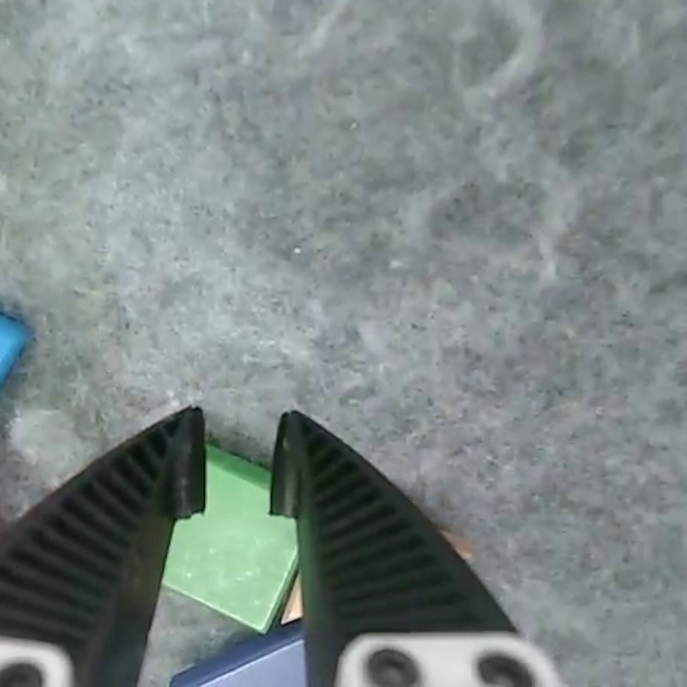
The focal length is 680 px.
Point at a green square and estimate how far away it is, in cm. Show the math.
Location: (231, 561)
Edges: (213, 607), (266, 470)
Span in pixels = √((266 - 213)² + (607 - 470)²) = 147 px
Real span ≈ 3.7 cm
Depth = focal length × real span / span in pixels = 680 × 3.7 / 147 = 17.1 cm
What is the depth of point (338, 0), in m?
0.14
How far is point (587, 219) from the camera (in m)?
0.14
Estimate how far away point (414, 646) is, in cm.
7.6
